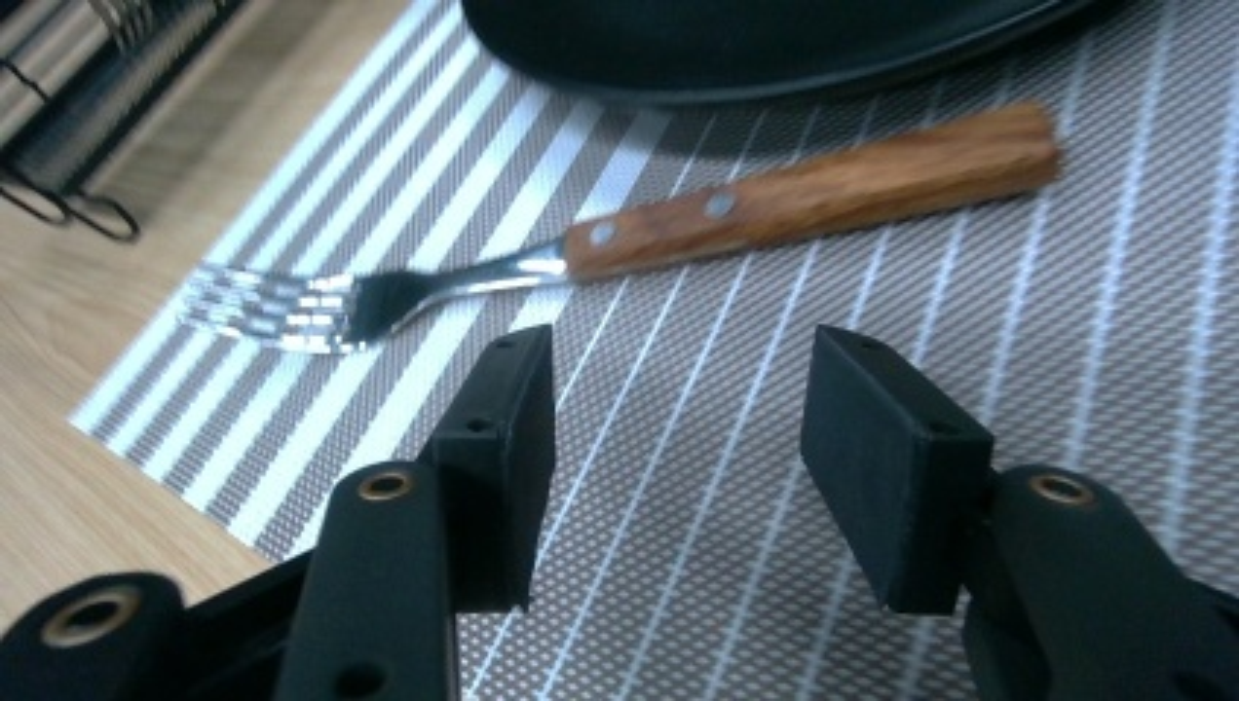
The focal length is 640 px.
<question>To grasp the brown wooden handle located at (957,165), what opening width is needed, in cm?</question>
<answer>Approx. 1.4 centimetres.</answer>
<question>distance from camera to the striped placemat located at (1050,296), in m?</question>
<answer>Approx. 0.112 metres.</answer>
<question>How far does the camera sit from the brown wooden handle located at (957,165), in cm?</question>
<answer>Approx. 11.8 centimetres.</answer>
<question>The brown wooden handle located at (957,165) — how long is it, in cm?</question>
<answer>Approx. 9.8 centimetres.</answer>
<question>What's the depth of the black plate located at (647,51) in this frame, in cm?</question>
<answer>Approx. 16.8 centimetres.</answer>
